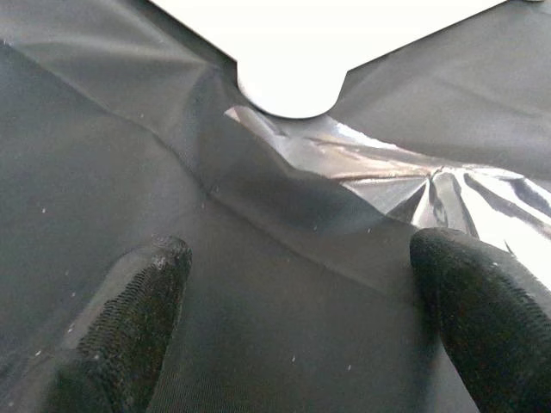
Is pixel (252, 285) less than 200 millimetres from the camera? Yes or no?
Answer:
yes
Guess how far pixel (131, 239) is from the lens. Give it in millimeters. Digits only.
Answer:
105
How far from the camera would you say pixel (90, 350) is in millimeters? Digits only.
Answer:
57
